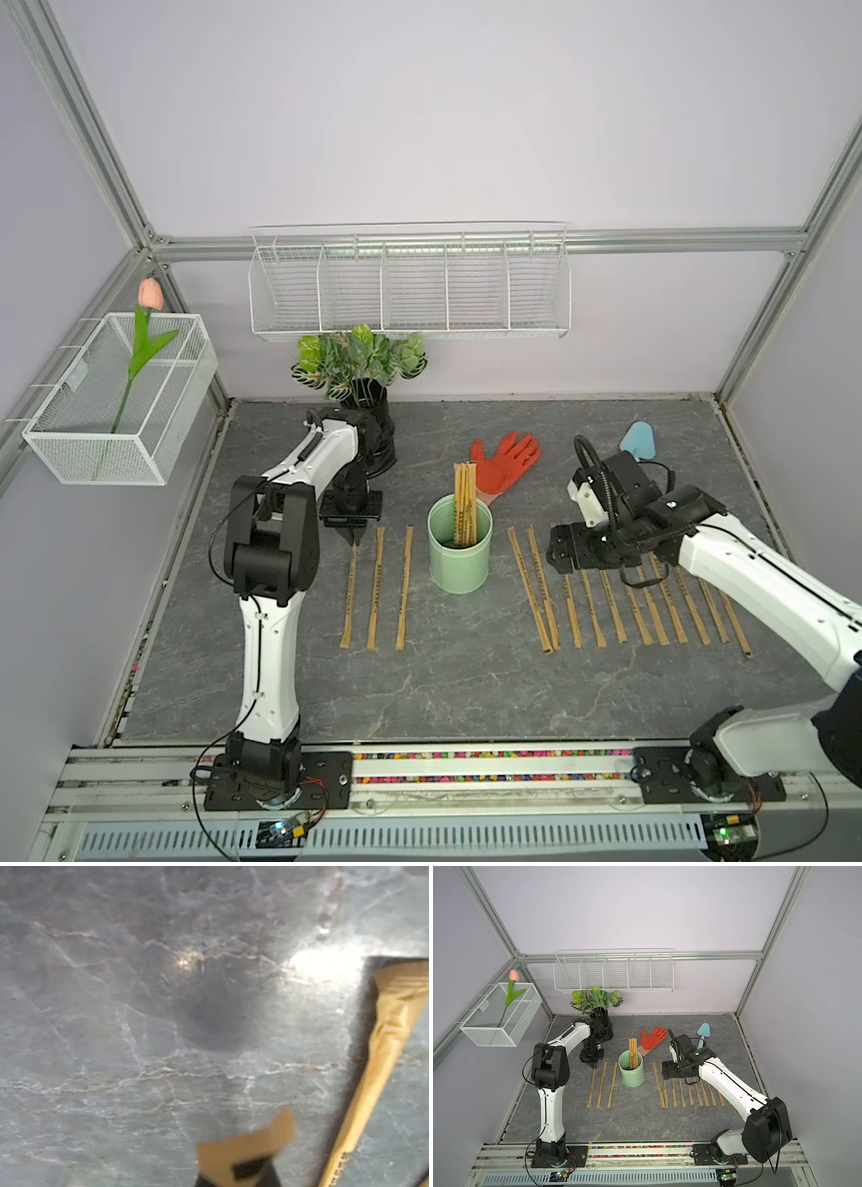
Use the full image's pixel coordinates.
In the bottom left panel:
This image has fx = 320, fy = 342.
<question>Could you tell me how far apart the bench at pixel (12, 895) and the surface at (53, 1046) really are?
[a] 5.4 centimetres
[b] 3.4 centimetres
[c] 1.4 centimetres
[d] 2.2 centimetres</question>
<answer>a</answer>
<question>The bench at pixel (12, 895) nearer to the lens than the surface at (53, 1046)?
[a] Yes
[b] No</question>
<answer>a</answer>
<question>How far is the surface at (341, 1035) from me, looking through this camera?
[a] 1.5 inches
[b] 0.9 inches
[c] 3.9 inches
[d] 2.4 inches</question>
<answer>c</answer>
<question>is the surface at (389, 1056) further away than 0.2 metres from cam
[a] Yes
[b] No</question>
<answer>b</answer>
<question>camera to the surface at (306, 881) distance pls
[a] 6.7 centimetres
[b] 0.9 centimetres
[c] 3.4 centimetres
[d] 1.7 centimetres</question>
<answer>a</answer>
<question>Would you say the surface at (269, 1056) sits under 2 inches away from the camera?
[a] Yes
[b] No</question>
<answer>b</answer>
